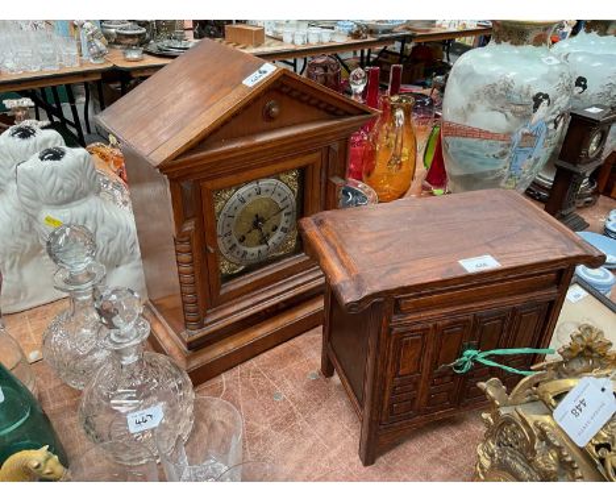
Is the breadth of the clock wooden case at <229, 200> smaller than 0.2 meters? Format: JSON
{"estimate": false}
distance camera the cut glass decanter at <134, 386>
Give it in metres. Format: JSON
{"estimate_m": 0.955}
Set the gripper width for the cut glass decanter at <134, 386>: how wide is it (metres)? Format: JSON
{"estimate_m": 0.131}
Quick question, how long is the clock wooden case at <229, 200> (metres)? Format: JSON
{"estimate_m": 0.436}
Say which is more distant from the camera: the green ribbon on cabinet or the amber glass vessel. Format: JSON
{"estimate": "amber glass vessel"}
